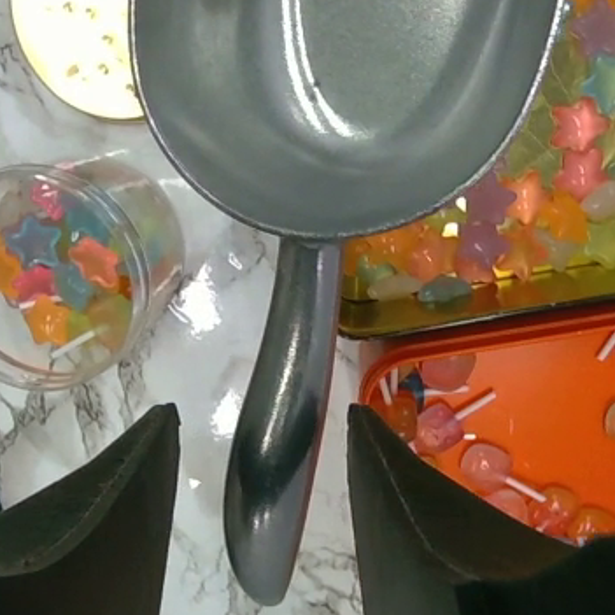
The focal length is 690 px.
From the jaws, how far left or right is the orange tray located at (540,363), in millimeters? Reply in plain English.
With respect to the gripper tips, the lateral displacement of the orange tray located at (540,363) is 116 millimeters to the right.
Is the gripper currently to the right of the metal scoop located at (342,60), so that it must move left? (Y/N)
N.
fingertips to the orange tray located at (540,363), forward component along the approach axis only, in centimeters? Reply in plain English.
The approach depth from the fingertips to the orange tray located at (540,363) is about 10.0 centimeters.
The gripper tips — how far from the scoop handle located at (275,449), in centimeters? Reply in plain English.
The distance from the fingertips to the scoop handle located at (275,449) is 0.8 centimeters.
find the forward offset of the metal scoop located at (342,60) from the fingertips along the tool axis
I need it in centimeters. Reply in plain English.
The fingertips would come level with the metal scoop located at (342,60) after a forward move of 5.9 centimeters.
